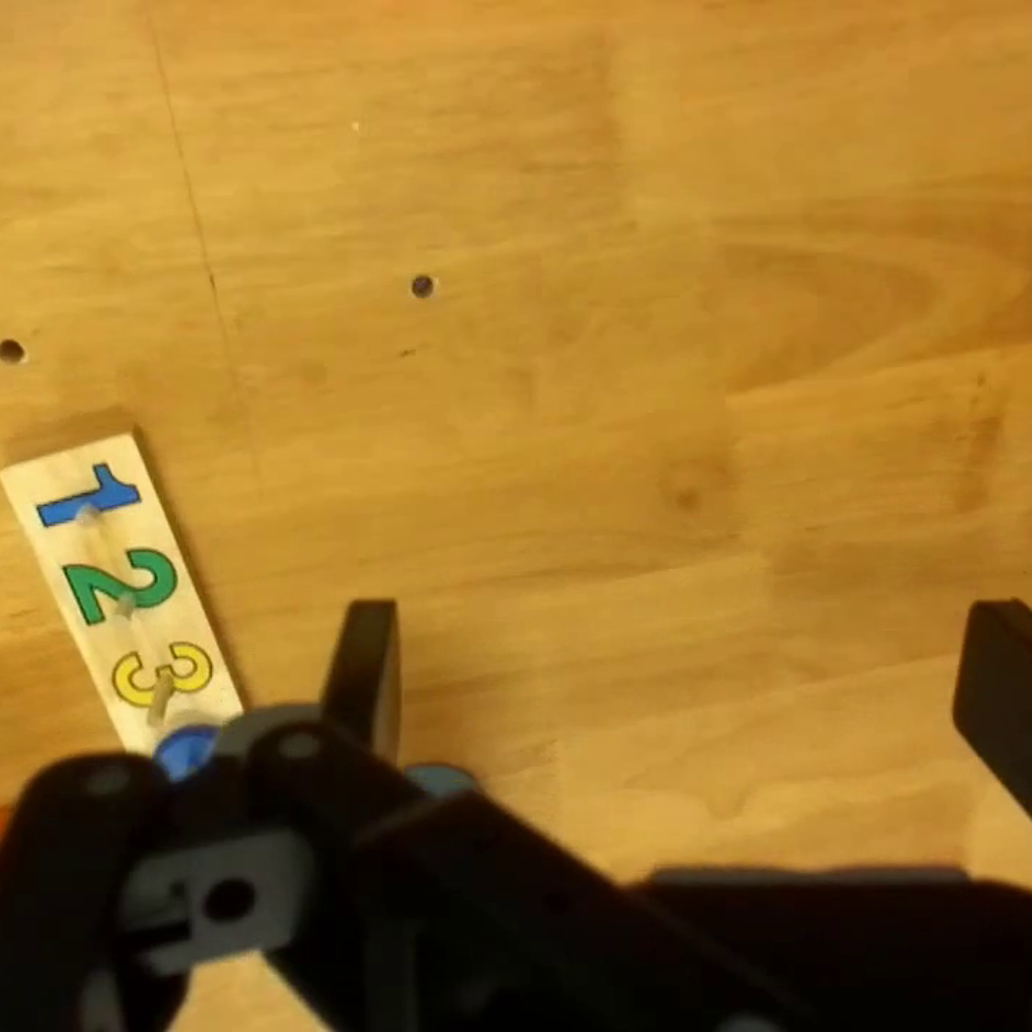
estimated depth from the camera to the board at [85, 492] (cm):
41.9
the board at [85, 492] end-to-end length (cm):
13.4
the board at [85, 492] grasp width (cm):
5.5
